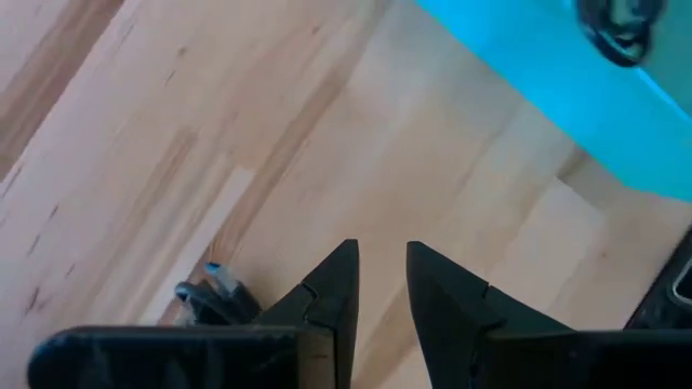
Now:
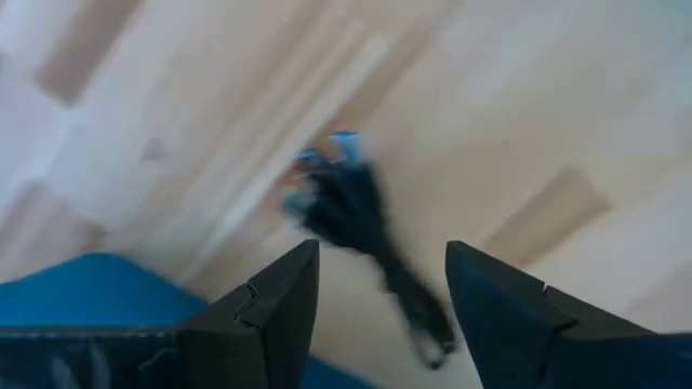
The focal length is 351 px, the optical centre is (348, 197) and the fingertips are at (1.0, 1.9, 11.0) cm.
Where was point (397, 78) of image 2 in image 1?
[264, 200]
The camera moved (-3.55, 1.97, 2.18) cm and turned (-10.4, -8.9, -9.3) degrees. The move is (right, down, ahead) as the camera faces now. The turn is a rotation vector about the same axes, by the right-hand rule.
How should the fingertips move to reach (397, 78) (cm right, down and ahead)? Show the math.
Match in image 1: (264, 200)
Lens distortion: small
Corrected for the turn = (264, 200) rotated by (10.4, 8.9, 9.3) degrees = (325, 127)
Shift in x = 325 − 397 = -72 px
Pixels from centre = 325 − 348 = -23 px
Depth = (focal length × move right − pixels from centre × move ahead) / shift = (351 × (-3.55) − (-23) × 2.18) / (-72) = (-1246.05 − (-50.14)) / (-72) = -1195.91 / (-72) = 16.6 cm
Right of the camera = (x − centre x) × depth / focal length = (397 − 348) × 16.6 / 351 = 2.3 cm
Down from the camera = (y − centre y) × depth / focal length = (78 − 197) × 16.6 / 351 = -5.6 cm
Offset = (right, down, depth) − fingertips = (2.3, -5.6, 16.6) − (1.0, 1.9, 11.0) = (1.3, -7.5, 5.6) cm
Is that point where the fingertips would close? no
